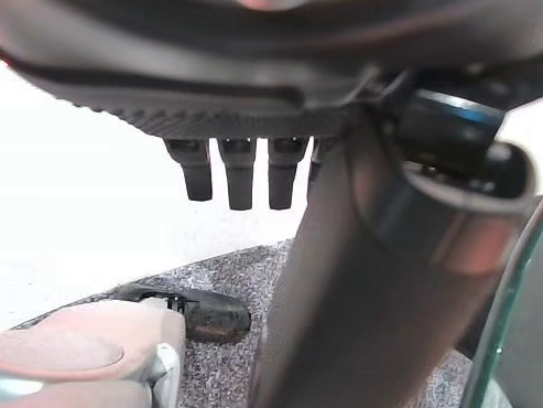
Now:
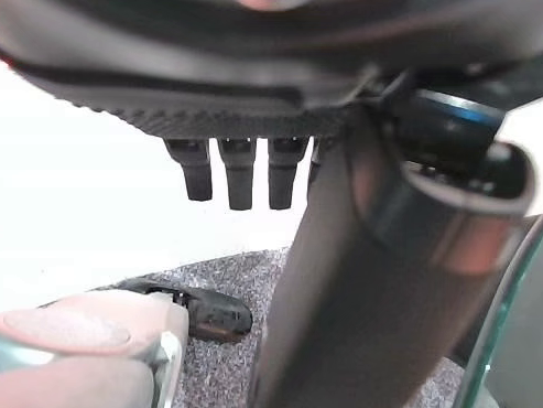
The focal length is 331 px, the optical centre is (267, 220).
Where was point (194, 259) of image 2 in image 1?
[188, 260]
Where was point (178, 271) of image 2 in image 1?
[172, 274]
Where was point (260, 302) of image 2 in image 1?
[258, 300]
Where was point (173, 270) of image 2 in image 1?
[167, 273]
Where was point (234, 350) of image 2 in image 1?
[234, 350]
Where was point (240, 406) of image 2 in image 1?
[244, 406]
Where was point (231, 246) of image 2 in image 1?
[225, 244]
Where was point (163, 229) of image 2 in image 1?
[154, 232]
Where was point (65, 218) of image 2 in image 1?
[52, 227]
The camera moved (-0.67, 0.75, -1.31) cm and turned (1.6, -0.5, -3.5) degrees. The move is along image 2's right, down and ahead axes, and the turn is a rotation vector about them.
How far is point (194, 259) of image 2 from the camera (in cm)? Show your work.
Match in image 1: (188, 260)
Lens distortion: small
With the camera's turn undone = (188, 260) rotated by (-1.6, 0.5, 3.5) degrees = (188, 264)
Shift in x = 188 - 194 = -6 px, too small to triangulate
Depth by eye ~ 52.1 cm
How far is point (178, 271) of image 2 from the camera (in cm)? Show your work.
Match in image 1: (172, 274)
Lens distortion: small
With the camera's turn undone = (172, 274) rotated by (-1.6, 0.5, 3.5) degrees = (171, 278)
Shift in x = 171 - 178 = -7 px, too small to triangulate
Depth by eye ~ 51.0 cm
